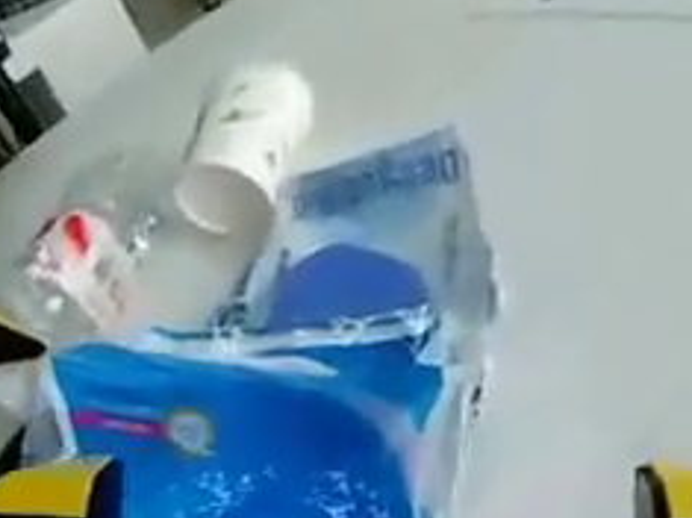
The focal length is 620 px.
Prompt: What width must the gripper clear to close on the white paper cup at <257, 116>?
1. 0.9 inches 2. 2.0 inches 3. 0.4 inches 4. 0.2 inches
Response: 2

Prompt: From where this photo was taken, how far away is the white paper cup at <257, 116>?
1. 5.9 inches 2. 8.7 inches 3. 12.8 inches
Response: 3

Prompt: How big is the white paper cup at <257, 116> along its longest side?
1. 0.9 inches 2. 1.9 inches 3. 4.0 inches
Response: 3

